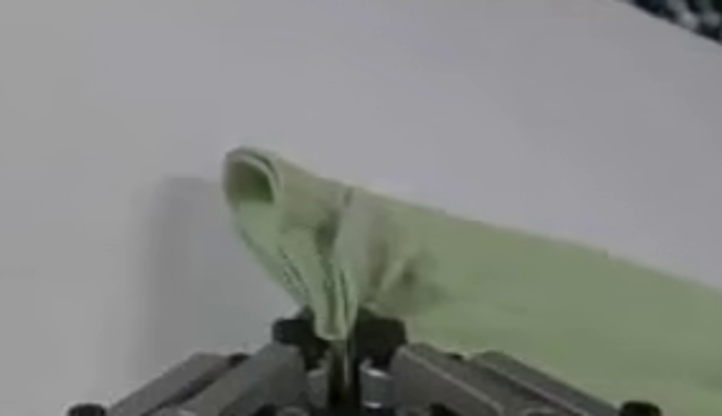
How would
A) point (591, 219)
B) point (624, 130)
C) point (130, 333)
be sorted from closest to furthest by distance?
point (130, 333) → point (591, 219) → point (624, 130)

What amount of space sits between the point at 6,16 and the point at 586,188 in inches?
9.90

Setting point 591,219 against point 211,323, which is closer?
point 211,323

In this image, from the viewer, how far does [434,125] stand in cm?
36.5

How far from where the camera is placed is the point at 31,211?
239 mm

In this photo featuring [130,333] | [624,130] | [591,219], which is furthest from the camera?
[624,130]

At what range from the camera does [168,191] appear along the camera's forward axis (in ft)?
0.883

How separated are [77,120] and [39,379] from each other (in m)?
0.102

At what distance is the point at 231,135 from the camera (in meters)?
0.303

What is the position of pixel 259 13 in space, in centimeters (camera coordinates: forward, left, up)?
(37.4, 4.7, 8.8)

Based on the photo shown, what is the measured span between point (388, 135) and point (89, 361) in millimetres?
169

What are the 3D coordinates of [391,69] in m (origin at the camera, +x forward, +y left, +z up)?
(0.385, -0.013, 0.064)

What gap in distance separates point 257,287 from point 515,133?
0.171 meters

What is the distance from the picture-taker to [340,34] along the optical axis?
0.390m

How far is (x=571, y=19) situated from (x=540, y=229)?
227 mm

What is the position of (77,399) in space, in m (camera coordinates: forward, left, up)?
(0.204, 0.070, -0.047)

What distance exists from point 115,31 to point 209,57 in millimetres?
39

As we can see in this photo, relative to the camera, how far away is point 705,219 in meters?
0.400

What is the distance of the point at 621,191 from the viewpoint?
0.389 m

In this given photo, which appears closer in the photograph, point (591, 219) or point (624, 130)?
point (591, 219)

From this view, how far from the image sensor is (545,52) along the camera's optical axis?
467 millimetres

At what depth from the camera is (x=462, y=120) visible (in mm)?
377
